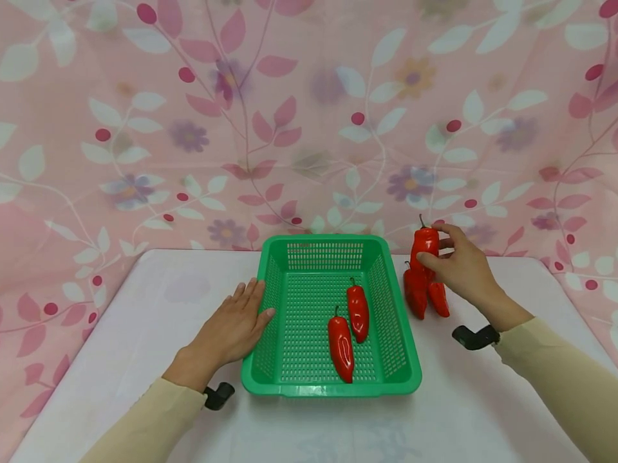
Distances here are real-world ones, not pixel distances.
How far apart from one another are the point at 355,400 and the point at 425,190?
1.488 ft

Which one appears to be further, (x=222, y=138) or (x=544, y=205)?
(x=544, y=205)

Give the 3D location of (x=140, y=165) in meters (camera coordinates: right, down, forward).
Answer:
(-0.331, -0.144, 0.598)

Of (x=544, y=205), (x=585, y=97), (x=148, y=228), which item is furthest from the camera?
(x=148, y=228)

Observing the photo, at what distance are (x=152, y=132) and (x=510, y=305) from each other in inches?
25.39

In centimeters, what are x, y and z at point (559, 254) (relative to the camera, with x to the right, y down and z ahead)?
(57.1, 5.8, 67.3)

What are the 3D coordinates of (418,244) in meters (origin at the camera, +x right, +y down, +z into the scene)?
(0.193, 0.025, 0.525)

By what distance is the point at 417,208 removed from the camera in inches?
25.56

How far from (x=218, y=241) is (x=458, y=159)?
574 millimetres

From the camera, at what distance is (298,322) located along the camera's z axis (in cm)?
61.0

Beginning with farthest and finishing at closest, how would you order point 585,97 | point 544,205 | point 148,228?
point 148,228
point 544,205
point 585,97

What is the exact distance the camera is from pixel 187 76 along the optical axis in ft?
1.546

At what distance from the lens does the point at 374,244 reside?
65.2cm

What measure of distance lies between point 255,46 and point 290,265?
0.466 m

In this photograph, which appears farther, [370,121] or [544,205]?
[544,205]

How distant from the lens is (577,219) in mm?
600

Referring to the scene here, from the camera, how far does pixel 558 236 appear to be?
66.3 cm

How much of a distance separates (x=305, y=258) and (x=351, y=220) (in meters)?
0.142

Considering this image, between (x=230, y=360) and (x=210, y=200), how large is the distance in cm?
38.7

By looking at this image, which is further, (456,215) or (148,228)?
(148,228)

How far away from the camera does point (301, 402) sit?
49.2 cm

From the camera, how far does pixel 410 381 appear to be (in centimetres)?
42.6

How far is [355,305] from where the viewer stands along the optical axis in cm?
60.1
